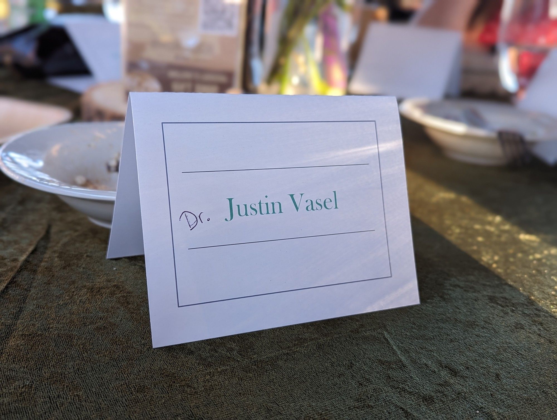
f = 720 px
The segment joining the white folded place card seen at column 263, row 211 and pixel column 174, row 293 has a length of 6 cm.
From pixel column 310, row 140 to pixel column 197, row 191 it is 7 cm.
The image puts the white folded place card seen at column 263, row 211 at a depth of 36 cm.
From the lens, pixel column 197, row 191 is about 35 cm away.
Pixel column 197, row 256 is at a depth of 35 cm.
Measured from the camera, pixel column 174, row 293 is 34 cm away.
